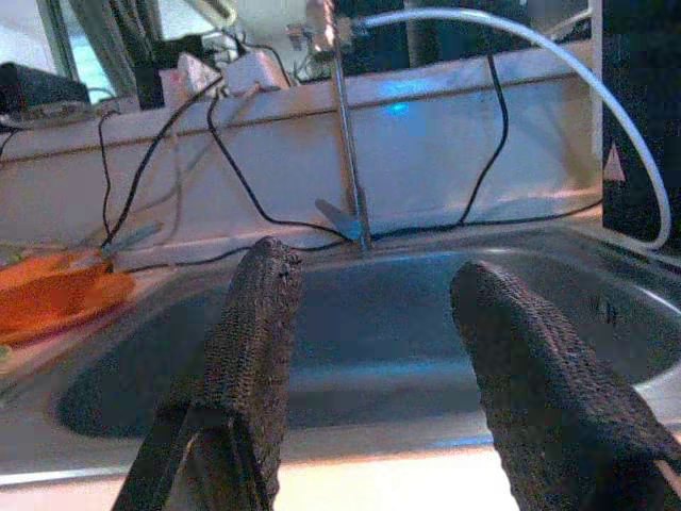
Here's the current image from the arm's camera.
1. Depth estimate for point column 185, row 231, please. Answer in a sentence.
The z-distance from the camera to point column 185, row 231 is 63.5 cm.
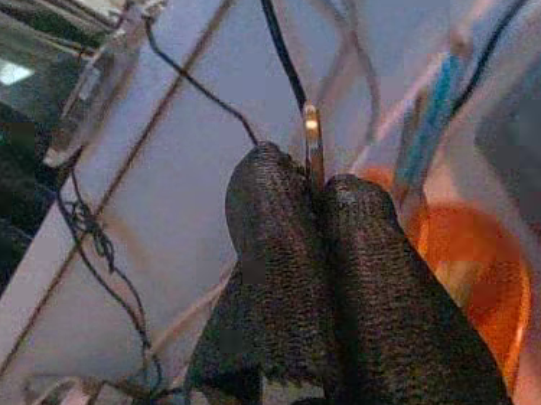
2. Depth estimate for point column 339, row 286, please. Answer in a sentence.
The z-distance from the camera to point column 339, row 286 is 7.0 cm.
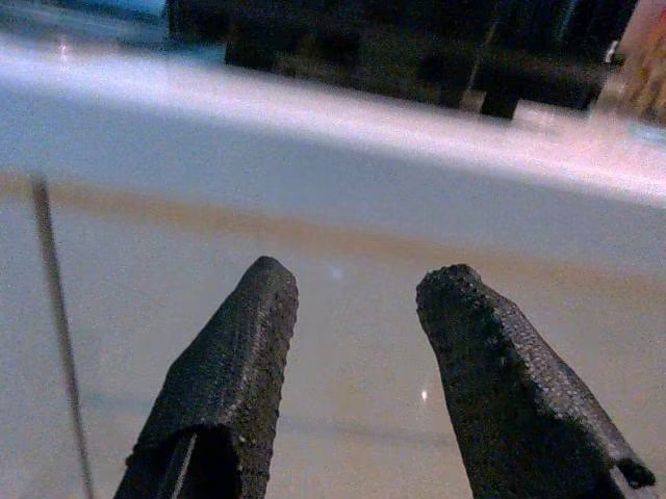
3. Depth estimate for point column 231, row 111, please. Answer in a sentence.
The z-distance from the camera to point column 231, row 111 is 13.7 cm.
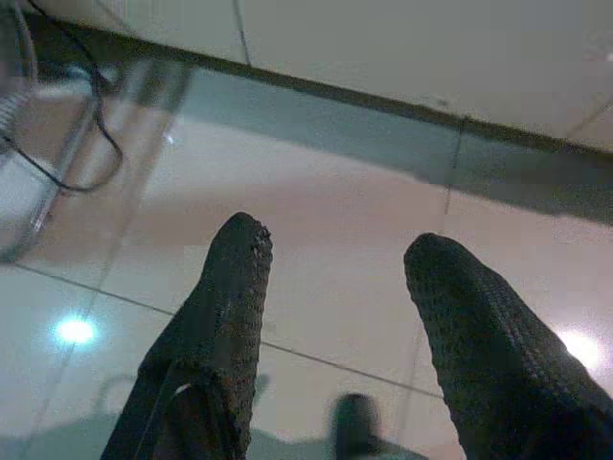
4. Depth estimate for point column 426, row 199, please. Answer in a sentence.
The z-distance from the camera to point column 426, row 199 is 73.2 cm.
